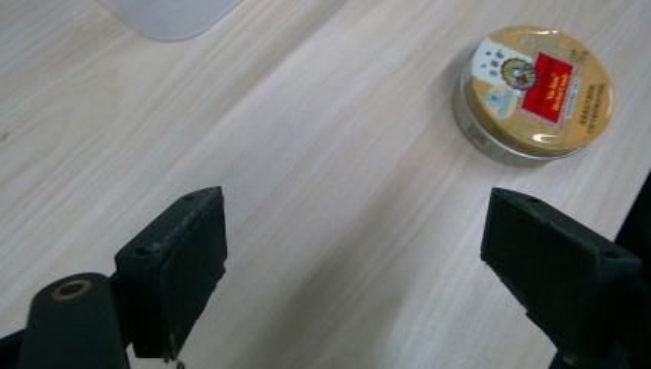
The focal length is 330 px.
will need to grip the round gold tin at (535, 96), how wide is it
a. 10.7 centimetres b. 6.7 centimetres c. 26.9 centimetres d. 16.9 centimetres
b. 6.7 centimetres
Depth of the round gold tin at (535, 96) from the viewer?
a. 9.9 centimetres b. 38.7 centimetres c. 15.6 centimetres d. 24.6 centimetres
c. 15.6 centimetres
